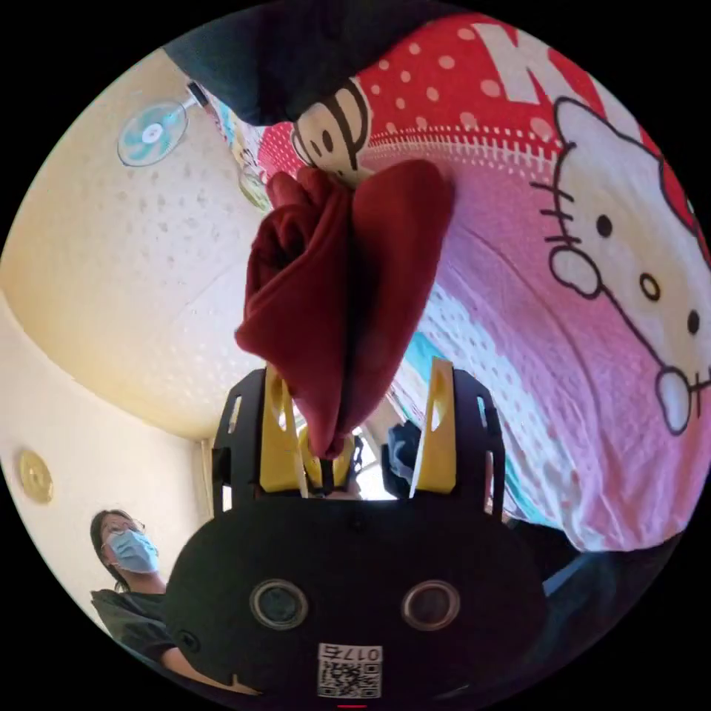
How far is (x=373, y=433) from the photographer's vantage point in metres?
1.646
